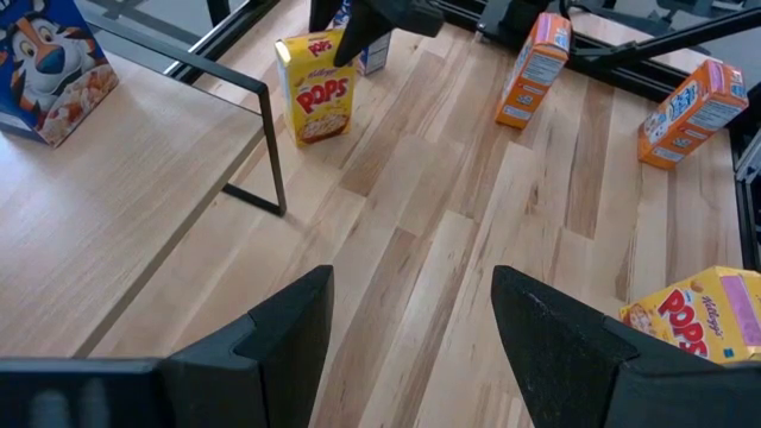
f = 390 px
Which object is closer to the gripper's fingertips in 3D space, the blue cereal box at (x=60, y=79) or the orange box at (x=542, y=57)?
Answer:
the blue cereal box
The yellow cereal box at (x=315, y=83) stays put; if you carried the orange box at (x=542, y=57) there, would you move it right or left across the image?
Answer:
left
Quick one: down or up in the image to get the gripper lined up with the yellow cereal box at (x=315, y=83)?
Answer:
up
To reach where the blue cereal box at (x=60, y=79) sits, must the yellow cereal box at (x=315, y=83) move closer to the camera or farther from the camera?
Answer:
closer
